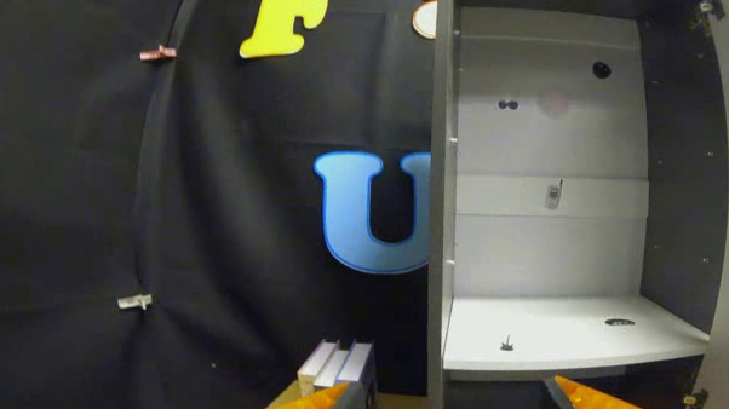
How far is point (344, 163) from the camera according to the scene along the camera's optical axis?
83.2cm

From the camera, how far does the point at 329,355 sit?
0.582 meters

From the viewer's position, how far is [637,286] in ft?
1.778

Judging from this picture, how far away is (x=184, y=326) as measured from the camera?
89.7 cm

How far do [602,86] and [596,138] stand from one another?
0.372 ft

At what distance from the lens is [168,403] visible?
86.6 centimetres

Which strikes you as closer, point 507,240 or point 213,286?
point 507,240

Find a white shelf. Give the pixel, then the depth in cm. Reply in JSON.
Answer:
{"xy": [567, 330], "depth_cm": 42.9}

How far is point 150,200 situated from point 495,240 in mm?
809

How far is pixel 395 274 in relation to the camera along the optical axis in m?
0.815

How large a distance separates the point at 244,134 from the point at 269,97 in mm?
115

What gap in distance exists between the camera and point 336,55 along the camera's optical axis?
33.41 inches

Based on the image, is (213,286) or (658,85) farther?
(213,286)

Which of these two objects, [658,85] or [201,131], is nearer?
[658,85]

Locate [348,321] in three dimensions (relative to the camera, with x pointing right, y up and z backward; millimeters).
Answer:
(-45, -297, -839)

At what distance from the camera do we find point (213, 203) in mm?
884

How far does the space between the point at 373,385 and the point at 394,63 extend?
0.752 m

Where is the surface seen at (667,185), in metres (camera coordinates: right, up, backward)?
(0.460, 0.033, -0.460)

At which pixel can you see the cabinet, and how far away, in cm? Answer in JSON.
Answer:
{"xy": [567, 161], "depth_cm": 57.4}
